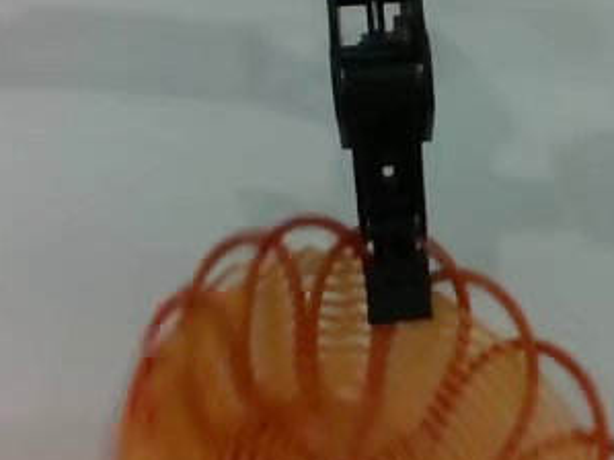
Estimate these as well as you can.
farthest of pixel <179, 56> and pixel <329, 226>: Pixel <179, 56>
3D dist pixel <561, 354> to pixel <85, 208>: 6.9 inches
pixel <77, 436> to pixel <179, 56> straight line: 8.3 inches
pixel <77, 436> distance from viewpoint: 14.6 inches
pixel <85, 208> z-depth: 17.7 inches
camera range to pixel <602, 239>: 19.0 inches
